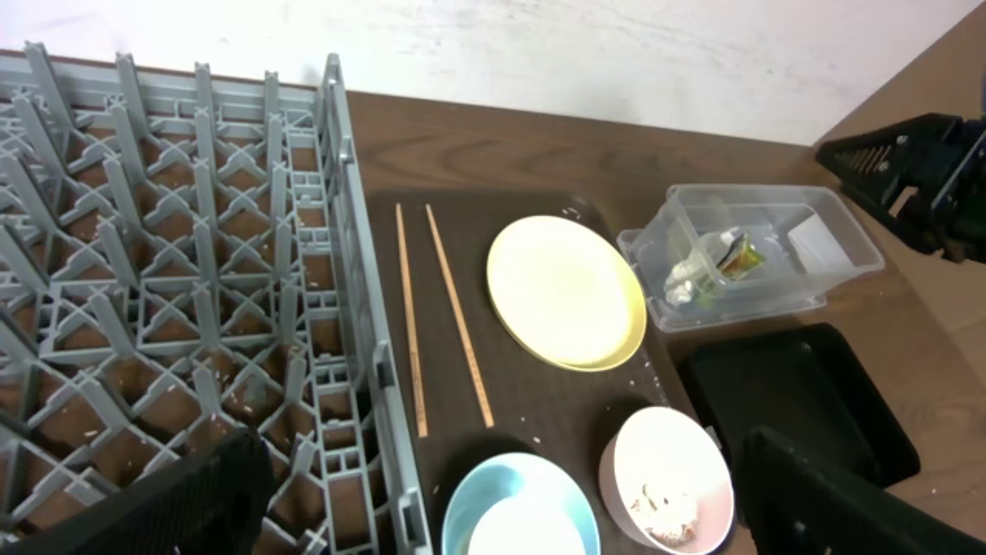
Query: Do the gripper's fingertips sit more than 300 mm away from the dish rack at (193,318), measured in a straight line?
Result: Yes.
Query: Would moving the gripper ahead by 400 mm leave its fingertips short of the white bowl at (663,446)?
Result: No.
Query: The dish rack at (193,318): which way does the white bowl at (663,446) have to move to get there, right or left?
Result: Left.
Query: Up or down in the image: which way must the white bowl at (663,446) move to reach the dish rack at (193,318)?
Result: Up.
